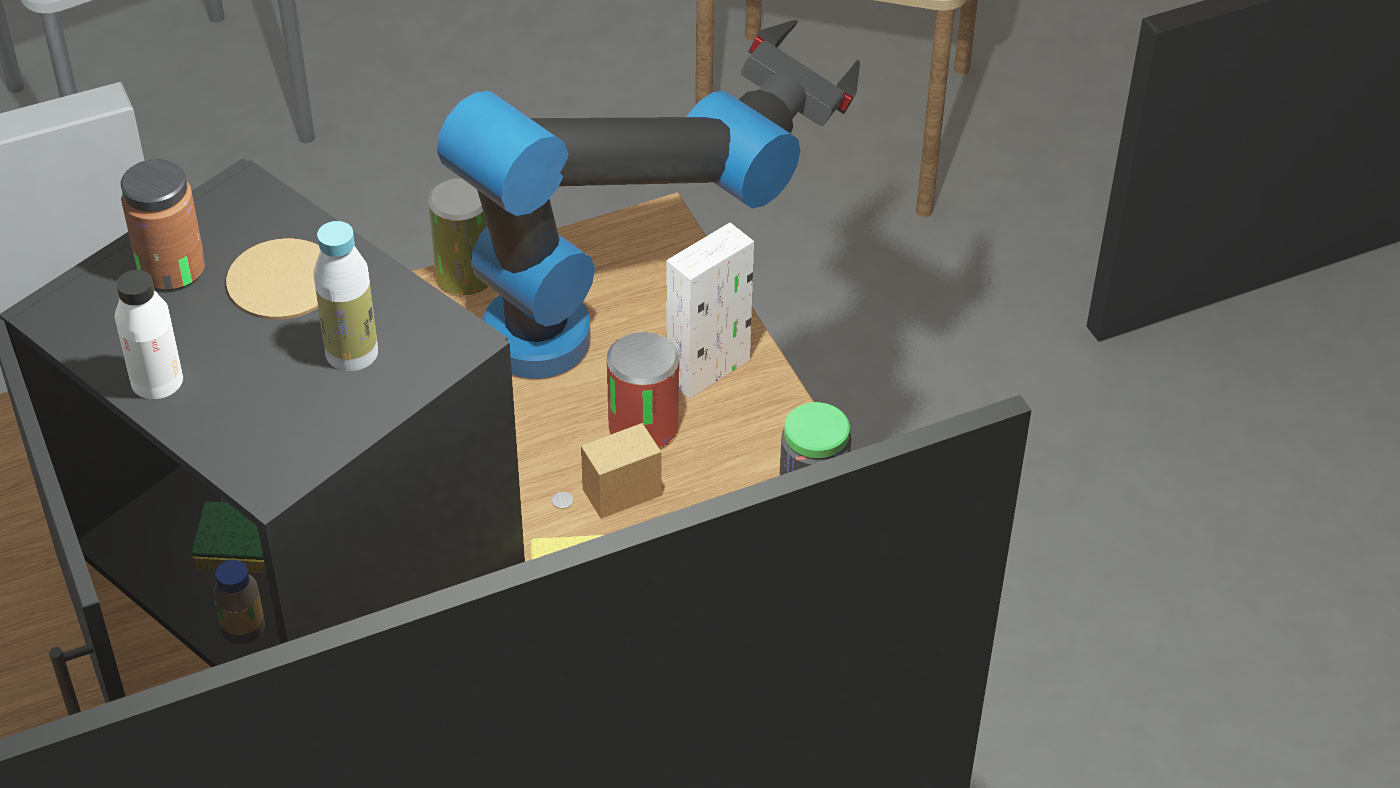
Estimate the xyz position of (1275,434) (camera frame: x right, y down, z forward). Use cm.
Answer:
(88.1, 6.2, 369.2)

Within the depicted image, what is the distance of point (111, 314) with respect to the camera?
85.84 inches

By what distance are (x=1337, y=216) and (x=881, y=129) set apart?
0.789 metres

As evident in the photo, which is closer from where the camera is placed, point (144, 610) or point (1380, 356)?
point (144, 610)

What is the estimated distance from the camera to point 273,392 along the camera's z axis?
2117 mm

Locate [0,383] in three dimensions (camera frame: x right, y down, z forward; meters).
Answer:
(-1.085, -0.016, 3.739)

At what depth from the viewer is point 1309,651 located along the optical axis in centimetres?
341.3

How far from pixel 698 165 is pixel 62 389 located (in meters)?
0.673

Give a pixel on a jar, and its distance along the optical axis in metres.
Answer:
(162, 223), 2.136 metres

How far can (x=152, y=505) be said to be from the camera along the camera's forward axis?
8.011 ft

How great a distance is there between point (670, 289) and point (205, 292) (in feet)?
1.652

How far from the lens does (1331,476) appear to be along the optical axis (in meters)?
3.636

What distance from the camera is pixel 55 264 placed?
380.2cm

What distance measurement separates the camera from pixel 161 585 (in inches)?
93.41

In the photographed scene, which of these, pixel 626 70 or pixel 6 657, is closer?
pixel 6 657

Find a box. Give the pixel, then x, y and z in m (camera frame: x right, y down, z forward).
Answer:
(621, 470), at (-0.079, 0.077, 2.412)

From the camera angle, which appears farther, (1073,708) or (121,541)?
(1073,708)

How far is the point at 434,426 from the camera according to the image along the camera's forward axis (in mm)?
2137

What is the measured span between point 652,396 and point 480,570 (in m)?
0.262
